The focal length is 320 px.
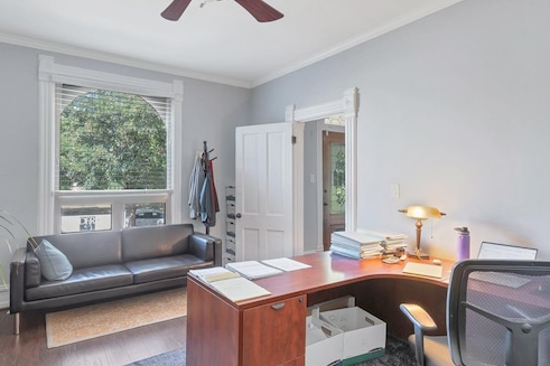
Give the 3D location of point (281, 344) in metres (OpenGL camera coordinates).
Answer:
(0.03, -0.80, -1.62)

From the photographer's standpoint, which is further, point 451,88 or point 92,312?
point 92,312

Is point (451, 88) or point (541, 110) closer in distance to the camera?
point (541, 110)

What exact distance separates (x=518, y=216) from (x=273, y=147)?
249 cm

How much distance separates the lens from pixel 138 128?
3886mm

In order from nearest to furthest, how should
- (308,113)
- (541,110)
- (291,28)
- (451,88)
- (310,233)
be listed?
(541,110), (451,88), (291,28), (308,113), (310,233)

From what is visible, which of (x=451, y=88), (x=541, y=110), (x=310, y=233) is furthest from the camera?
(x=310, y=233)

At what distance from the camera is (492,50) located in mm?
2329

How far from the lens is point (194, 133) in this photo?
4282 mm

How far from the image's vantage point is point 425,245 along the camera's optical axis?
271 centimetres

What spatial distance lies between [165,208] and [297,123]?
1.98 metres

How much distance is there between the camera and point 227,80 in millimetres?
4536

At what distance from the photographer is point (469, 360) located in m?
1.41

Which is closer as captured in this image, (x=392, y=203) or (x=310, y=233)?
(x=392, y=203)

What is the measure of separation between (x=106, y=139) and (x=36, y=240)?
129 centimetres

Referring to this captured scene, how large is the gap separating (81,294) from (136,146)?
1.80 m

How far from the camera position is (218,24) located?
2.87m

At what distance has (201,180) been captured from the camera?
408 centimetres

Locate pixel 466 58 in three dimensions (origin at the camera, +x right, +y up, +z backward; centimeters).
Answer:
(139, 91, -246)

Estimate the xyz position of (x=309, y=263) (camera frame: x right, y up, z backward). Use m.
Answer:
(0.24, -0.56, -2.28)

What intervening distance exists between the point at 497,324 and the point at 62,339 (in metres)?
2.93

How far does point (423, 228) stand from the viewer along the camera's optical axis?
2.71 m

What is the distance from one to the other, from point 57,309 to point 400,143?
3.57 m
